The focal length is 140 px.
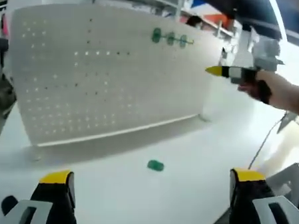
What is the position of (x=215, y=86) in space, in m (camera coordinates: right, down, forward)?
(0.613, -0.231, 1.203)

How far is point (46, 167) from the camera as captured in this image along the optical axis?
278mm

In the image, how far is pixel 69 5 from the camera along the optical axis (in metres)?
0.195

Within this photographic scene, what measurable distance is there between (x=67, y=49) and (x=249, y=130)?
83.2 cm

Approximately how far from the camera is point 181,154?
42.1cm

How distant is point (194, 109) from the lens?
2.074ft

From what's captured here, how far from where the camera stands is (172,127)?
0.542 m

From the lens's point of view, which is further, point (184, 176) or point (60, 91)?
point (184, 176)

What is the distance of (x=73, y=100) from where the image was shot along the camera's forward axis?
320mm

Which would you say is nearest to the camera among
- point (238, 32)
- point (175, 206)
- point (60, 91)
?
point (175, 206)

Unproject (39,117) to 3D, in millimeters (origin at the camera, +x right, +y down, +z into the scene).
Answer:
(-285, 19, 287)

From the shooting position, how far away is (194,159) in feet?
1.341

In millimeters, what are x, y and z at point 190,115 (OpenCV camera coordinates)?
(190, 16, 635)

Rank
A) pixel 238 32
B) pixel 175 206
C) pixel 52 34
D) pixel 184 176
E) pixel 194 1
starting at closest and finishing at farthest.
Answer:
pixel 52 34, pixel 175 206, pixel 184 176, pixel 194 1, pixel 238 32

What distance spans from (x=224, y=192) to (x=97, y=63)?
0.470m

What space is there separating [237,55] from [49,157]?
5.562 m

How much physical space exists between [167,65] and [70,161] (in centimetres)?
39.7

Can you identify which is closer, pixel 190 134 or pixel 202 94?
pixel 190 134

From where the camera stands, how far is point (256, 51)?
225 millimetres

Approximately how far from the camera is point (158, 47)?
366mm

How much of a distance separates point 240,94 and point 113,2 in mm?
2576

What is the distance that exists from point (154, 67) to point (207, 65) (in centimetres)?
25.5
